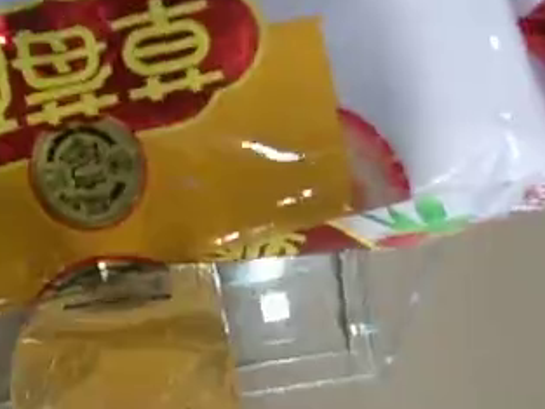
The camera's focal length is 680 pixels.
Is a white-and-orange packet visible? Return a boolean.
true
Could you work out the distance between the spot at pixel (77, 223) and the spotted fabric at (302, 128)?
spotted fabric not found
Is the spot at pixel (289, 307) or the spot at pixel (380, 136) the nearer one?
the spot at pixel (380, 136)
